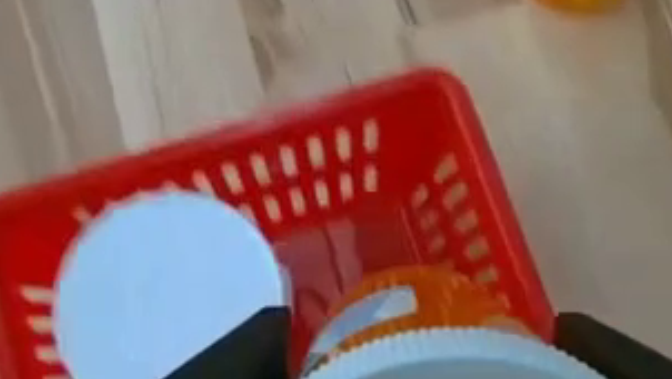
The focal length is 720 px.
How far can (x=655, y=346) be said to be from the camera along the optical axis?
8.11 inches

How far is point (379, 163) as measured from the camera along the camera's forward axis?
0.627ft

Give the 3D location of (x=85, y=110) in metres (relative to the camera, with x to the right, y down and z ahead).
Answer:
(-0.076, -0.024, 0.223)

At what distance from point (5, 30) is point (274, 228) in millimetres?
107

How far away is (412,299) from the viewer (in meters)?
0.089

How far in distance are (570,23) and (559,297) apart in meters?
0.089

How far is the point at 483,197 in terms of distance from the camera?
6.28 inches

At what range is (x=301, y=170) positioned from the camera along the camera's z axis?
18.3 cm

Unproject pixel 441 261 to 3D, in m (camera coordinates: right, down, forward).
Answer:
(0.029, 0.020, 0.197)

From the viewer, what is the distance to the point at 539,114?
22.4 centimetres

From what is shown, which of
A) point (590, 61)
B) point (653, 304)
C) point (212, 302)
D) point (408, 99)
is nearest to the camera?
point (212, 302)

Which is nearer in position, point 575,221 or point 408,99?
point 408,99

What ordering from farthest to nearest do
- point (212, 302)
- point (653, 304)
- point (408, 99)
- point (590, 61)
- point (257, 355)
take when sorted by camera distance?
point (590, 61)
point (653, 304)
point (408, 99)
point (212, 302)
point (257, 355)

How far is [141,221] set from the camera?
0.476 ft

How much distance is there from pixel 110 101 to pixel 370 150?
88 mm

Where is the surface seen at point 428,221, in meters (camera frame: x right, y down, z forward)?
(0.026, 0.009, 0.199)

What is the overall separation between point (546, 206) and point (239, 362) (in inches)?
6.01

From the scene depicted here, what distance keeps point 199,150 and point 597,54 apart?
138 millimetres

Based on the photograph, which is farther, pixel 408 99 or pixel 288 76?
pixel 288 76

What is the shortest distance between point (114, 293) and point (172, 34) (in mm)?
112

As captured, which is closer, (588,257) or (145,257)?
(145,257)

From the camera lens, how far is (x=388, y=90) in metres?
0.163

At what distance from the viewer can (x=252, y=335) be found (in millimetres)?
94
